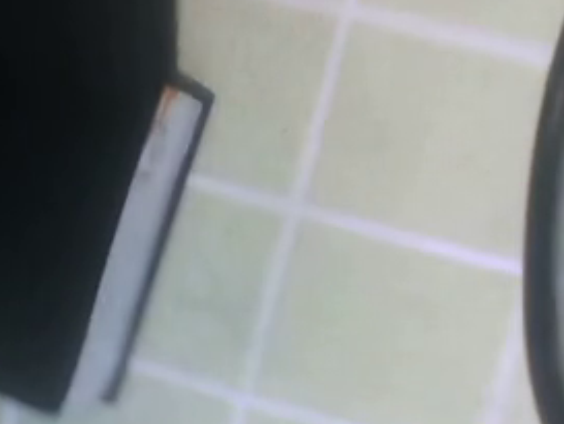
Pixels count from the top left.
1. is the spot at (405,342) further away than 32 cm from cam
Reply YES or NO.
NO
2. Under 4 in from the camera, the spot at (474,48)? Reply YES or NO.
NO
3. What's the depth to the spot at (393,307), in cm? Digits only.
25.4
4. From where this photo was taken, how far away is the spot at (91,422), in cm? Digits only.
26.4
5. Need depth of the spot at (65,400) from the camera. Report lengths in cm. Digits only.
26.1
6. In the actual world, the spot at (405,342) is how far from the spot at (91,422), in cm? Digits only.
6.9
